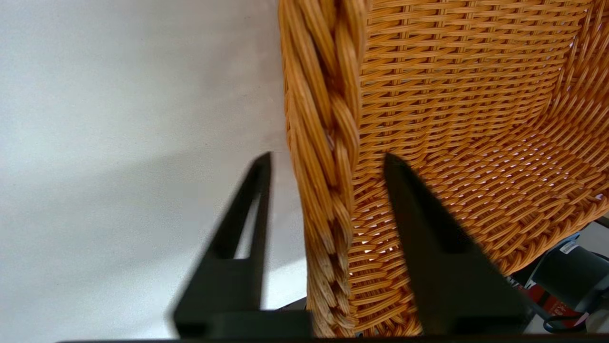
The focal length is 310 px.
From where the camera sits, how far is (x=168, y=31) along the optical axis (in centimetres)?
11.1

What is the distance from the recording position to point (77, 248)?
0.136 metres

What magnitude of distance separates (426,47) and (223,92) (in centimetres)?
11.9

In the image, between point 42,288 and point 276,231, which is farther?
point 276,231

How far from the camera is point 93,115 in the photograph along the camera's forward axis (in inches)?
4.46

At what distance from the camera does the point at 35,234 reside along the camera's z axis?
0.125 m

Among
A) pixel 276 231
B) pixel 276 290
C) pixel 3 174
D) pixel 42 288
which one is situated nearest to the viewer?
pixel 3 174

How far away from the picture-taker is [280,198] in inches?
7.08

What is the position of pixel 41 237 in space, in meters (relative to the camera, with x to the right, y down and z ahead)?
(-0.111, 0.025, 0.126)

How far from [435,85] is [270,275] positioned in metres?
0.165

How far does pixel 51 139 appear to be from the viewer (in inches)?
4.36

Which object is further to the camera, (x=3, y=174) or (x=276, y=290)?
(x=276, y=290)

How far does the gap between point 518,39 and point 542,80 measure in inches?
2.28

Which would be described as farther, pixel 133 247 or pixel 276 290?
pixel 276 290

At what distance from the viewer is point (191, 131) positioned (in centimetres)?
13.4

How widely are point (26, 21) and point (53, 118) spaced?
0.031 m

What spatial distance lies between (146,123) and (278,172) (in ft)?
0.228

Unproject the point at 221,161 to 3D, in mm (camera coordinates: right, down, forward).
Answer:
(-43, -7, 149)

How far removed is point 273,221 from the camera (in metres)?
0.186

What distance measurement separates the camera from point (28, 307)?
13.9cm

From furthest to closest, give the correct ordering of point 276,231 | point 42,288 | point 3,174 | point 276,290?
point 276,290, point 276,231, point 42,288, point 3,174

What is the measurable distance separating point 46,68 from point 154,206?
6.7 cm

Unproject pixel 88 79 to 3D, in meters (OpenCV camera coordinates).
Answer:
(-0.078, -0.034, 0.107)
